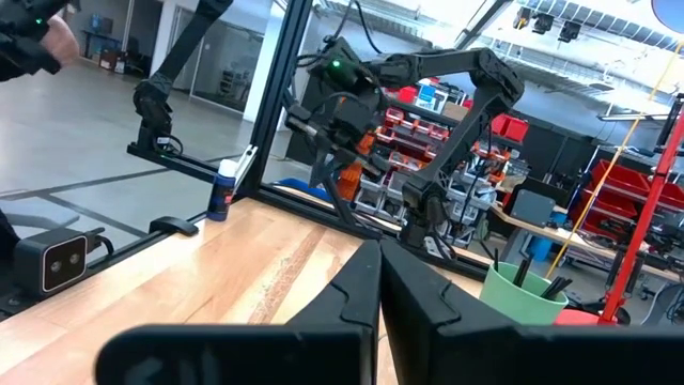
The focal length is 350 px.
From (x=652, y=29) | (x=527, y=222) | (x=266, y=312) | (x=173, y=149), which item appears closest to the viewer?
(x=266, y=312)

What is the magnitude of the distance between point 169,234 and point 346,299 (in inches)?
18.76

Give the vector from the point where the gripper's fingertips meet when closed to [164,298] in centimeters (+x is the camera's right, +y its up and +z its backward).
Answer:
(-19.4, -8.9, -24.4)

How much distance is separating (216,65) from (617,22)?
15.428ft

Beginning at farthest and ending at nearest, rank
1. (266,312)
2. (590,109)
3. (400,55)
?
(590,109) → (400,55) → (266,312)

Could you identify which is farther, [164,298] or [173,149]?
[173,149]

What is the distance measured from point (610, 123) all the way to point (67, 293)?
5.327m

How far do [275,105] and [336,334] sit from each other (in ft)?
2.231

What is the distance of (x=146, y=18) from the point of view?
15.556 feet

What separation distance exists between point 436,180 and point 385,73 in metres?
0.228

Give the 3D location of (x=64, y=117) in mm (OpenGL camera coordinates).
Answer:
(-2833, 782, -3496)

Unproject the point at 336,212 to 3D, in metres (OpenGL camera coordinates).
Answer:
(-0.015, -0.037, -0.710)

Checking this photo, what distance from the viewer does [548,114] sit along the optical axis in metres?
4.389

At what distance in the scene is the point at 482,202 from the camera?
81.69 inches

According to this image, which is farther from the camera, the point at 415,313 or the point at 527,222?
the point at 527,222

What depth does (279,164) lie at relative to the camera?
3608 mm

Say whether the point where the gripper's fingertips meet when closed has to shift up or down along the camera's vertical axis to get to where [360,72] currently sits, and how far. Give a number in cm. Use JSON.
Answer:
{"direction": "up", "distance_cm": 21.0}

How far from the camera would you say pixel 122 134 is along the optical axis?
11.765 ft

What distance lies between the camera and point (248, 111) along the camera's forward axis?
487.2 centimetres

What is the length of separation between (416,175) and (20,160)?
113.76 inches

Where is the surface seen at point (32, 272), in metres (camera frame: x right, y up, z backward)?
(-0.258, -0.065, -0.286)

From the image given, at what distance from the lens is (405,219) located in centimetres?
70.9

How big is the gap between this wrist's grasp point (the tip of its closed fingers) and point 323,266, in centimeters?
44.0

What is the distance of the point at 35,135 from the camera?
2827 millimetres

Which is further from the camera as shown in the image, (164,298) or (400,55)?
(400,55)

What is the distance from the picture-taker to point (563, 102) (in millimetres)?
4352

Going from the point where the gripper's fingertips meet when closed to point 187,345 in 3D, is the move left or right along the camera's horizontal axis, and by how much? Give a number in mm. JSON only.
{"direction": "left", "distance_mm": 26}
